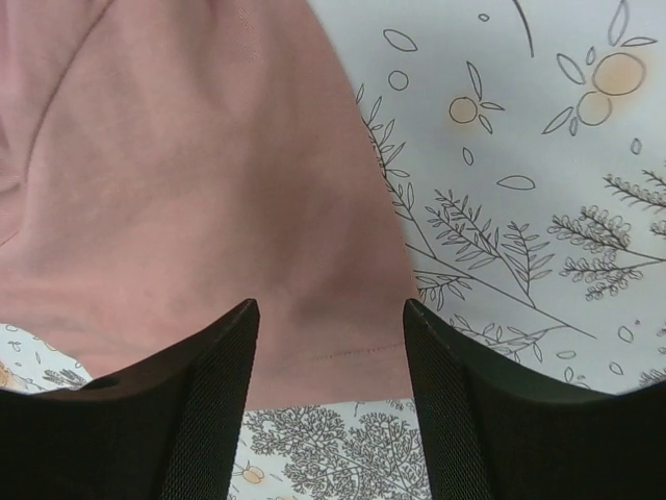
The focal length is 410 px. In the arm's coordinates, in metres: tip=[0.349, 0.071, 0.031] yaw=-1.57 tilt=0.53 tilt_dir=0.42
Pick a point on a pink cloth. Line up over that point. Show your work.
Pink cloth: at (190, 172)
Spot straight below the gripper: (339, 286)
Error right in the image ≈ -0.059 m
Error up in the image ≈ 0.044 m
Image right, in the arm's axes = (cos(yaw), sin(yaw)) = (cos(-1.57), sin(-1.57)) = (0.001, -1.000)
Image up, in the arm's axes = (-sin(yaw), cos(yaw)) = (1.000, 0.001)
Move = error right × image right + error up × image up = -0.059 × (0.001, -1.000) + 0.044 × (1.000, 0.001) = (0.044, 0.059) m
Target = tip + move = (0.349, 0.071) + (0.044, 0.059) = (0.393, 0.130) m
Length of the move = √(0.044² + 0.059²) = 0.074 m
Lined up to begin with (within 0.02 m)? 0.074 ≥ 0.02, so no
